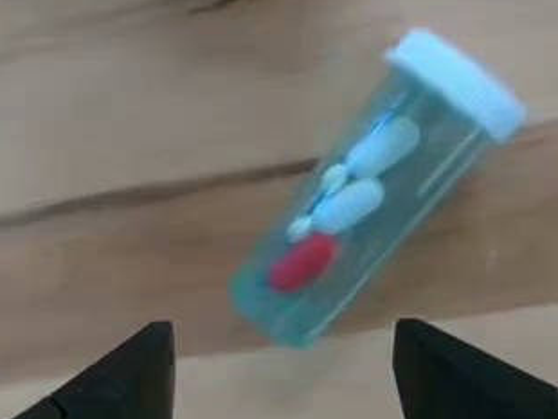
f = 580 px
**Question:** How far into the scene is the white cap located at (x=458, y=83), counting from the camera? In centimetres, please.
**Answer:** That's 11.2 cm.

